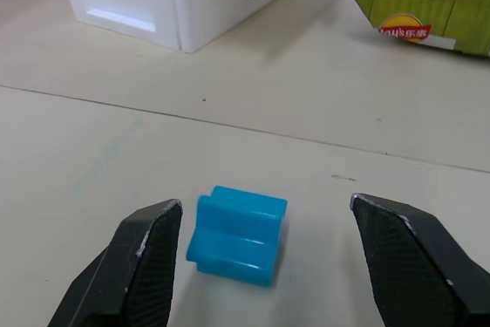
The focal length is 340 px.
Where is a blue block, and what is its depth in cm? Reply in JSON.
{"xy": [234, 245], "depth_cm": 11.6}
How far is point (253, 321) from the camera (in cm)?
10.8
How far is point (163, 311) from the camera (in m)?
0.079
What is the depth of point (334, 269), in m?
0.117
